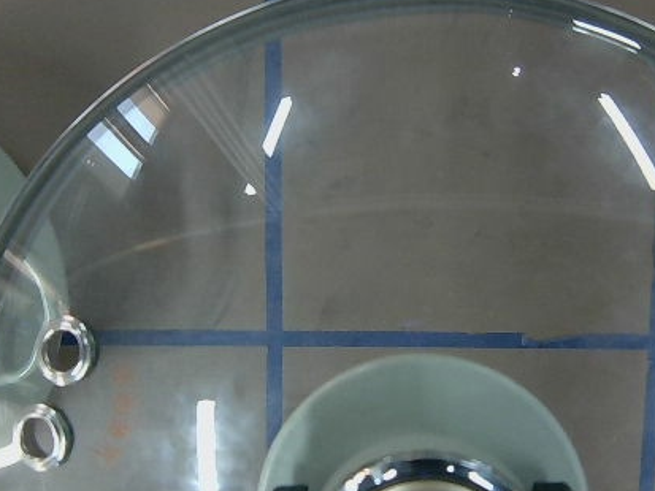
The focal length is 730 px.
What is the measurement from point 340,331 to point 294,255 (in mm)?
54

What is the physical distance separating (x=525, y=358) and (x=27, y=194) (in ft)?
1.056

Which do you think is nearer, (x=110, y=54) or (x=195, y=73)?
(x=195, y=73)

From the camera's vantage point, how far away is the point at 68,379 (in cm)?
29.1

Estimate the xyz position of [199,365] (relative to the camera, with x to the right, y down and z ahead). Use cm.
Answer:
(-7.0, 6.6, 40.7)

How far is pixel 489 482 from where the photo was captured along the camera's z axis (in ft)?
0.460

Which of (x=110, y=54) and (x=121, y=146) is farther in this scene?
(x=110, y=54)

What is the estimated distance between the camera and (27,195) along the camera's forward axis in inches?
8.66

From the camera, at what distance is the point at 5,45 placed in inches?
17.43

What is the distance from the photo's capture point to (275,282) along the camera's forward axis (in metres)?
0.441

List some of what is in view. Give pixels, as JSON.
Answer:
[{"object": "lid", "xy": [455, 192]}]

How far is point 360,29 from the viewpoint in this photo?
0.216 m

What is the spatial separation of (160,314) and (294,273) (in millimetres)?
94

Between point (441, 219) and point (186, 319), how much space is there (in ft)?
0.518

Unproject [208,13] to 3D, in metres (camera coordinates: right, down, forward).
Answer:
(-0.070, -0.136, 0.436)

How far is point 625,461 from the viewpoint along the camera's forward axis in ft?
1.482

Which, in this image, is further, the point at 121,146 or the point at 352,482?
the point at 121,146

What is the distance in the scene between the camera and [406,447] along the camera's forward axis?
6.41 inches
